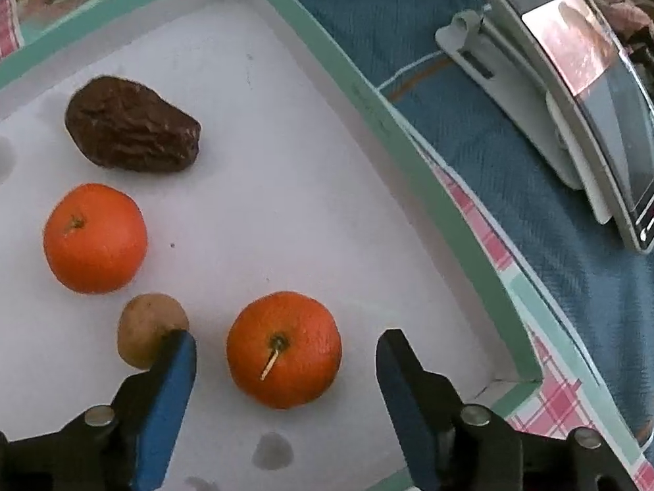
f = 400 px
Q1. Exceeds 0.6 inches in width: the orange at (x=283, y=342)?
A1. yep

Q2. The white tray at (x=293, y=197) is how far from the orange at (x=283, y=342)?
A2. roughly 2.4 inches

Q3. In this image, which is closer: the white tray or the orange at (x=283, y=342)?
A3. the orange

